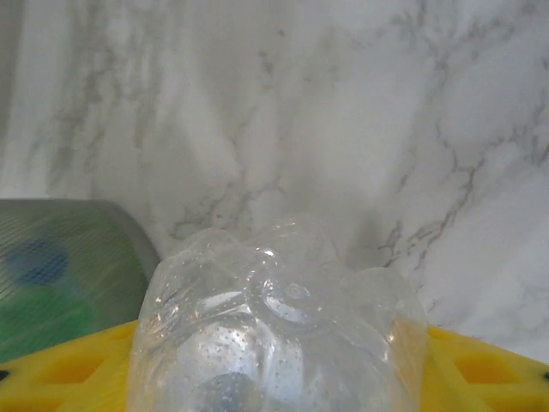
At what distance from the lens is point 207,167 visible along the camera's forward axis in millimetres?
230

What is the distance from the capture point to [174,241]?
0.256 m

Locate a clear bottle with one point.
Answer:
[274,326]

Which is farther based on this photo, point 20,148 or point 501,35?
point 20,148

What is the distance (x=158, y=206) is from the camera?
0.869 ft

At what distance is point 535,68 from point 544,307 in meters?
0.091

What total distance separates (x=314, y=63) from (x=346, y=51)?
0.018 meters

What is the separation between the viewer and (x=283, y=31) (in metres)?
0.186

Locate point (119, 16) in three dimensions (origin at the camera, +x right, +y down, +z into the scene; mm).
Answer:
(-127, -158, 274)

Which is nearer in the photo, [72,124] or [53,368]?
[53,368]

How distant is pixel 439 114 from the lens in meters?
0.145

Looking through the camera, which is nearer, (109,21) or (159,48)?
(159,48)

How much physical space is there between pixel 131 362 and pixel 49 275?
0.172m

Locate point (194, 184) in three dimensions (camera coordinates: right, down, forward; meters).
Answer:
(-0.057, -0.017, 0.239)

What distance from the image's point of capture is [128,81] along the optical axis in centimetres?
27.5

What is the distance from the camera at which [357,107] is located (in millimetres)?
166

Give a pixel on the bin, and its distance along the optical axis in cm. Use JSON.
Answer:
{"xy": [60, 266], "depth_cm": 21.5}

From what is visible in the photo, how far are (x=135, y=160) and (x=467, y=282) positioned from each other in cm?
24.9

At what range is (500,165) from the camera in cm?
13.4
